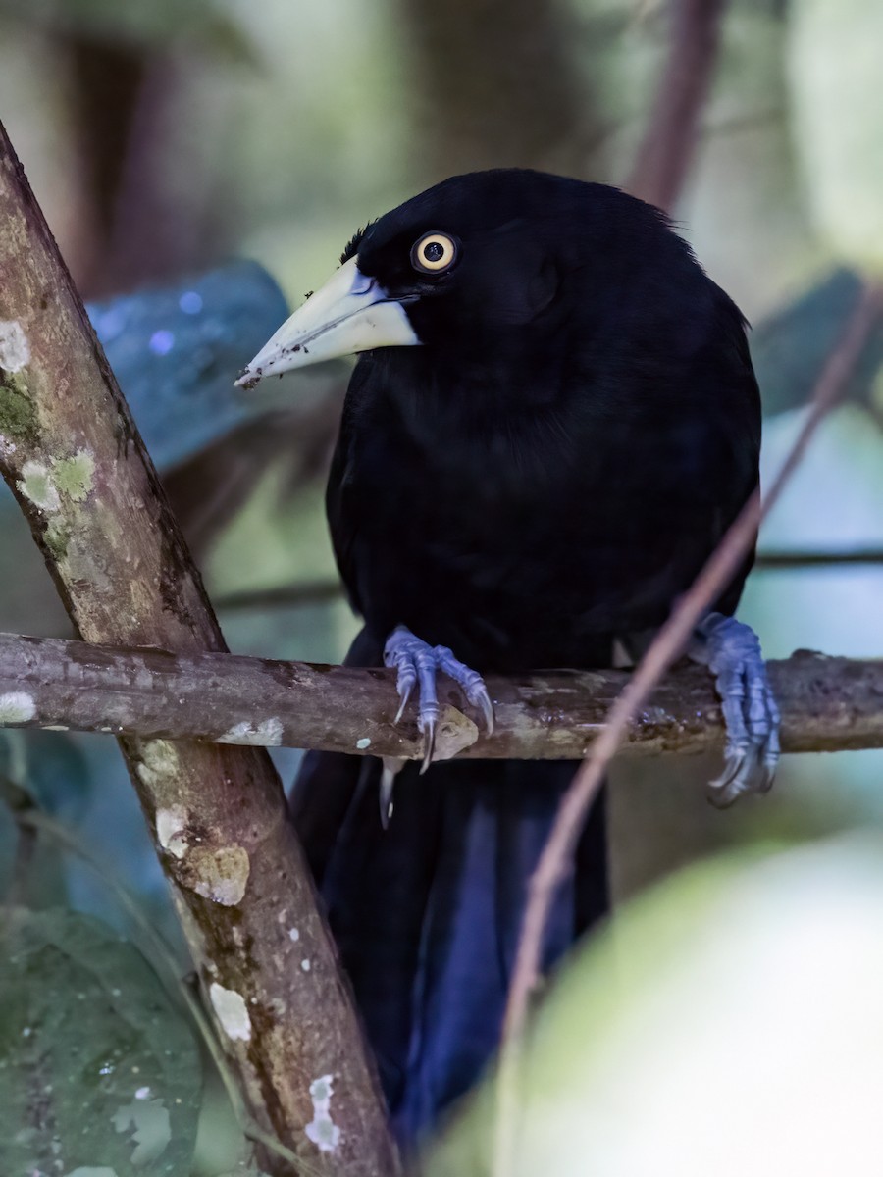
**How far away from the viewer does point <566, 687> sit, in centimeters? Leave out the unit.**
37

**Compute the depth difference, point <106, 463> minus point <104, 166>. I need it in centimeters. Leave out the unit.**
-13

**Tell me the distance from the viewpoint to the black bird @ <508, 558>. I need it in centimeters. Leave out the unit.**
38

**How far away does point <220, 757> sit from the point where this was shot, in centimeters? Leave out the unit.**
34

